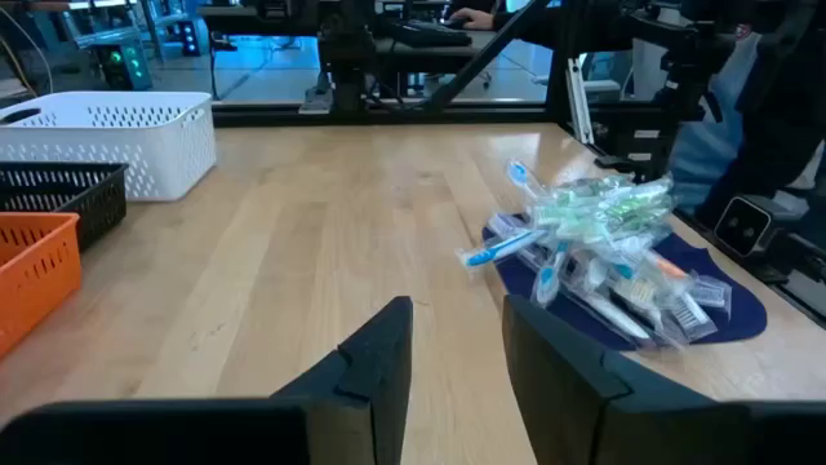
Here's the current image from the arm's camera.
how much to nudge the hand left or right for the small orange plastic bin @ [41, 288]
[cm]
27.0 cm left.
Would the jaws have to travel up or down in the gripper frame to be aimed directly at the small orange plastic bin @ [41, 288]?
Down.
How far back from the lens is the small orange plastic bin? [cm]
Roughly 28.7 cm.
